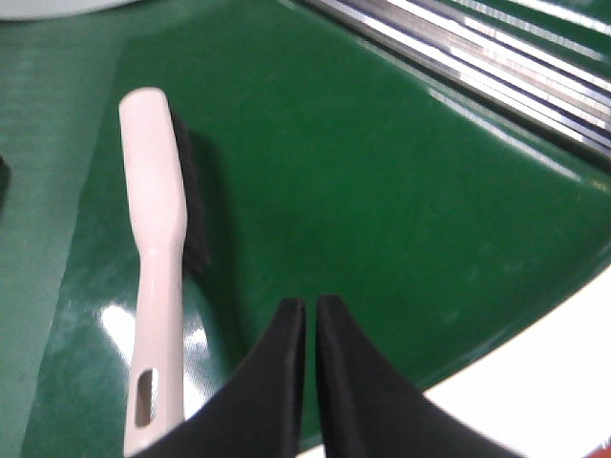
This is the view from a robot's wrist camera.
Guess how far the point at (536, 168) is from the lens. 0.338 meters
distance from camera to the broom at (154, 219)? 0.285 meters
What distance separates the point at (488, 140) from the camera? 0.356 meters
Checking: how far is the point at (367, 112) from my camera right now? 0.390 meters
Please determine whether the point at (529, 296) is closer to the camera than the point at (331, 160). yes
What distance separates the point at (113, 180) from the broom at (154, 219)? 0.128 meters
